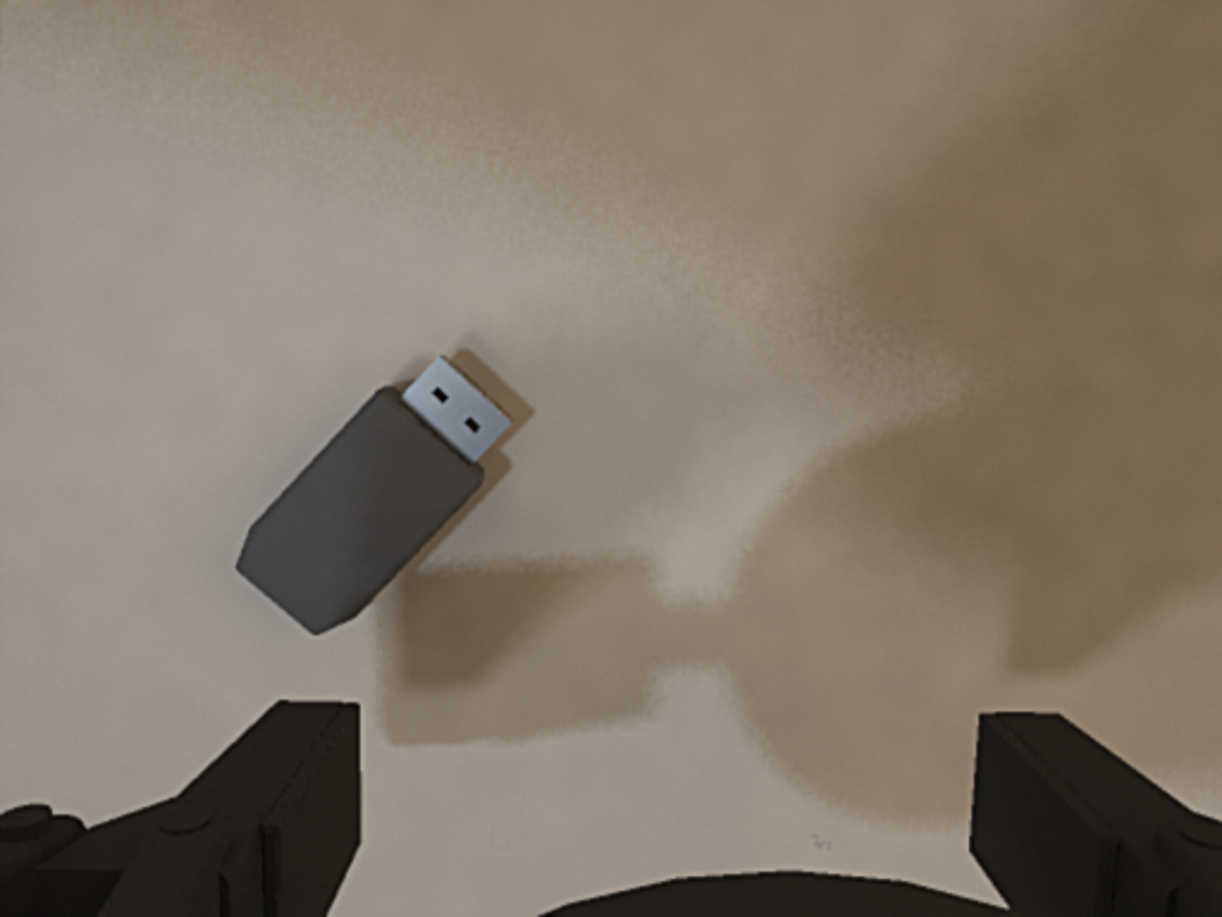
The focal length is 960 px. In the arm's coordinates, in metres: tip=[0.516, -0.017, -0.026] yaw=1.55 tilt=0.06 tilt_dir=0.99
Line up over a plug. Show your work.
Plug: pixel (373, 497)
Going straight down, the gripper lands at: (649, 697)
Gap right in the image ≈ -0.041 m
Gap up in the image ≈ 0.034 m
Image right, in the arm's axes = (cos(yaw), sin(yaw)) = (cos(1.55), sin(1.55)) = (0.021, 1.000)
Image up, in the arm's axes = (-sin(yaw), cos(yaw)) = (-1.000, 0.021)
Move = gap right × image right + gap up × image up = -0.041 × (0.021, 1.000) + 0.034 × (-1.000, 0.021) = (-0.035, -0.040) m
Target = tip + move = (0.516, -0.017) + (-0.035, -0.040) = (0.481, -0.057) m
Distance to move = √((-0.035)² + (-0.040)²) = 0.053 m
Lined up before moving (within 0.02 m)? 0.053 ≥ 0.02, so no
